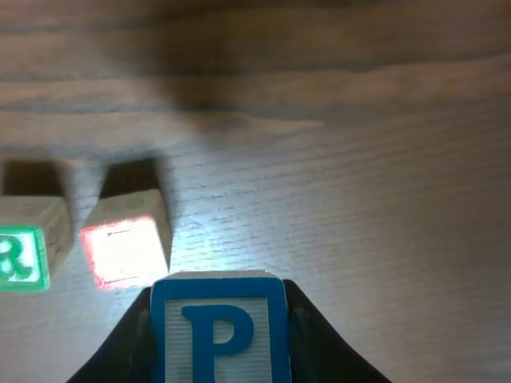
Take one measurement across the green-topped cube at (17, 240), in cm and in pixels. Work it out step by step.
Real span ≈ 4.1 cm
Edge pixels: (17, 197), (17, 290)
Span in the image = 290 - 197 = 93 px
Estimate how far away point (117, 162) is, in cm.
15.5
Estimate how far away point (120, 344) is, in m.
0.066
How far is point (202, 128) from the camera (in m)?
0.152
